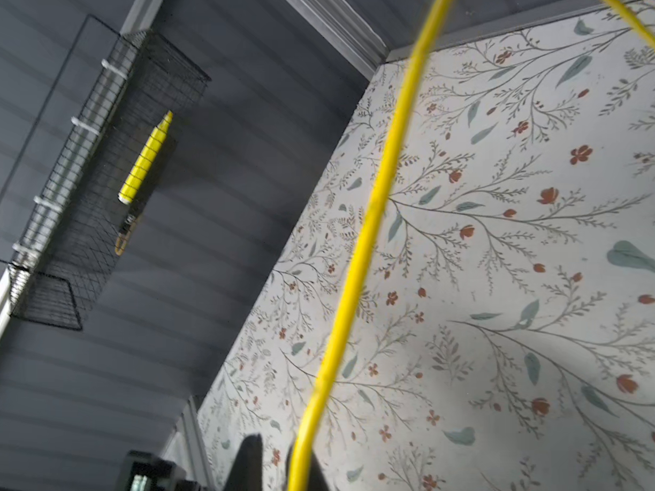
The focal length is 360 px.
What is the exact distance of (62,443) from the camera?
0.60 m

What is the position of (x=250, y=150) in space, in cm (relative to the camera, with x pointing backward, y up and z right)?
(-64.7, 16.3, -14.6)

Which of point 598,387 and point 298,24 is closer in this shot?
point 598,387

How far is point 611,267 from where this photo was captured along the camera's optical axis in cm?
29.8

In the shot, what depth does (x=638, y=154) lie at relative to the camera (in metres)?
0.32

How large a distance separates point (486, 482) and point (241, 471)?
0.29 metres

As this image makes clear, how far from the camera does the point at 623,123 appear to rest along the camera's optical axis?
0.33 meters

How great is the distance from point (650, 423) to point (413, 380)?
0.17 m

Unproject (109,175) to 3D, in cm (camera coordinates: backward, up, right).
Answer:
(-52.6, 10.4, -34.7)

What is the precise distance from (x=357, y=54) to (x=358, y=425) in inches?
23.50

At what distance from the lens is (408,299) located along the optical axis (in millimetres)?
417

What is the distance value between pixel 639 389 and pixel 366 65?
0.62 meters

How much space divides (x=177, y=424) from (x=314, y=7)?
0.79 meters

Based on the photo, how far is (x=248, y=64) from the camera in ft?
2.00

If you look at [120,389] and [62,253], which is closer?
[62,253]

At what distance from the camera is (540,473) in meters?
0.27

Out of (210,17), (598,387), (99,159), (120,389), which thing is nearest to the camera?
(598,387)

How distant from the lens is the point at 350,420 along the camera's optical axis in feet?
1.33

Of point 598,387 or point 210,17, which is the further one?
point 210,17

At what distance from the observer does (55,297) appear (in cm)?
53.2

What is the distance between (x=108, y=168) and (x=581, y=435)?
619 millimetres

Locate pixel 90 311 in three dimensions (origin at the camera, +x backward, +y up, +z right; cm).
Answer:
(-57.0, -10.8, -41.3)

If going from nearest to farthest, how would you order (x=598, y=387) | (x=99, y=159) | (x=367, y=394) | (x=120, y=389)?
(x=598, y=387)
(x=367, y=394)
(x=99, y=159)
(x=120, y=389)
